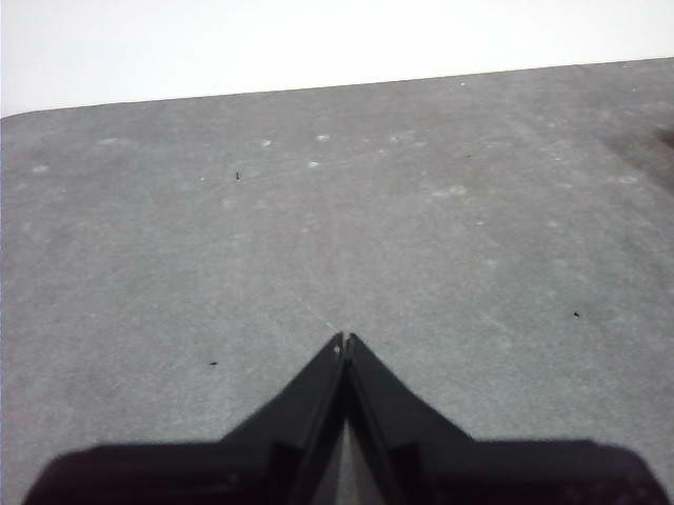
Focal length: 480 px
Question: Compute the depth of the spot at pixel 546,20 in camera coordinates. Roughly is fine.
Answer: 69 cm

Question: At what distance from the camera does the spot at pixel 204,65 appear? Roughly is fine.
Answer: 67 cm

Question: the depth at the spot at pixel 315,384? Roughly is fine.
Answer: 10 cm

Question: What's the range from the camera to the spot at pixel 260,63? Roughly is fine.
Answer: 67 cm

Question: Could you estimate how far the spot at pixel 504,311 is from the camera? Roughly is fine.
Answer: 30 cm

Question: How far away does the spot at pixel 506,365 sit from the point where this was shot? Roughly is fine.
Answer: 26 cm

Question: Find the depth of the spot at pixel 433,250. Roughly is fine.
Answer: 35 cm

